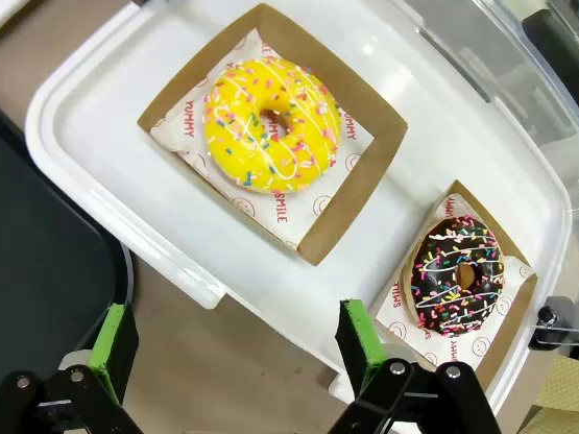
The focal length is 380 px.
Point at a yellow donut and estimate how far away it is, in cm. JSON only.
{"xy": [266, 163], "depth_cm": 22.7}
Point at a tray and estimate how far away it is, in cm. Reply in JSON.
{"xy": [160, 210], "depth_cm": 23.9}
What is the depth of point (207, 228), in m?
0.245
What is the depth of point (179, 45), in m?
0.264
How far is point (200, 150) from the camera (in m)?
0.247
